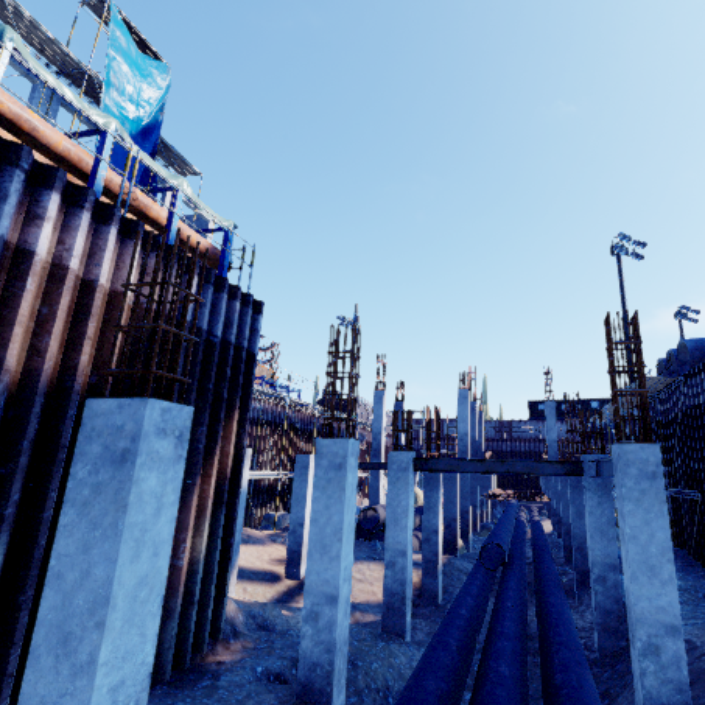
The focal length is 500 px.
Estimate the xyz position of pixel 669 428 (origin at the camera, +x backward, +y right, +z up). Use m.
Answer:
(-19.59, 13.18, -3.14)

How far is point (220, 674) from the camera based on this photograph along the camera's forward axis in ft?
30.5

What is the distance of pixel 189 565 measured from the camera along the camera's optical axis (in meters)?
9.78

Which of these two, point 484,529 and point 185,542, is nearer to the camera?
point 185,542

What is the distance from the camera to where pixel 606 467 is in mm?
10371

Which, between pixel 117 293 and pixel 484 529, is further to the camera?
pixel 484 529

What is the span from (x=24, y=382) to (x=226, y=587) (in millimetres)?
6049

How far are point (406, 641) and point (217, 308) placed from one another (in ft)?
29.9

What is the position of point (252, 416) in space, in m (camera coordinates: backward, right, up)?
(-27.61, -5.09, -3.25)

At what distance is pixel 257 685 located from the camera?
8.84m

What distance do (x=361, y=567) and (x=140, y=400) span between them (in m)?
17.5

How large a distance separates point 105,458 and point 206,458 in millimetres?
6011

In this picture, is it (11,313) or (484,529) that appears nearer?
(11,313)

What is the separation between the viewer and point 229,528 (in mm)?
10867

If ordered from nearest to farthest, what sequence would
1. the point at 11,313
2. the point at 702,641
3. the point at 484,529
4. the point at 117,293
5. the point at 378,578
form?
the point at 11,313, the point at 117,293, the point at 702,641, the point at 378,578, the point at 484,529

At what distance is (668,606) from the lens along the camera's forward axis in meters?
6.86

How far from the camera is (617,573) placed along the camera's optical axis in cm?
1134

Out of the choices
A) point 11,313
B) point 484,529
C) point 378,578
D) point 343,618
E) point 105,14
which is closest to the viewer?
point 11,313

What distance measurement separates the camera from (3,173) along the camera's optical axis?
631 centimetres

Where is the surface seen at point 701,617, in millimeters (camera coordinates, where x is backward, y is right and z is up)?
(-10919, 7855, -5909)

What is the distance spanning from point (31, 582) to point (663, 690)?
8222 mm

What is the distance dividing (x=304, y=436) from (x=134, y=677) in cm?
2939

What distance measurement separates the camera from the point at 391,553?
13.1 metres
